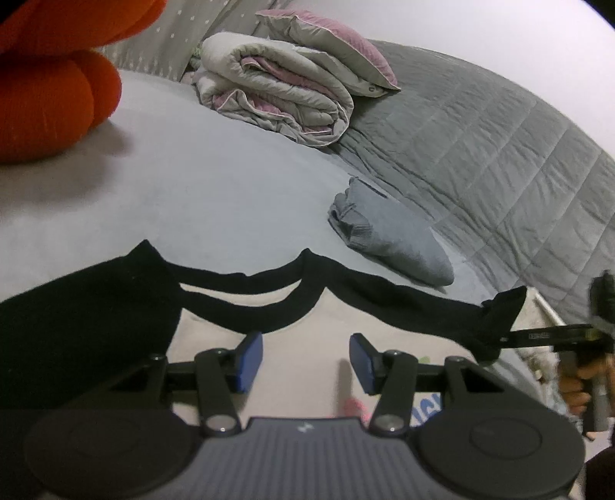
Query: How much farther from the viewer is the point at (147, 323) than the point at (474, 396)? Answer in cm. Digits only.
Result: 4.7
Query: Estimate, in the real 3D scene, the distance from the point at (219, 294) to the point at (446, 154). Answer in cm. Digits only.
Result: 87.6
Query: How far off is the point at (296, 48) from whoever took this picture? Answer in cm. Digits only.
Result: 74.0
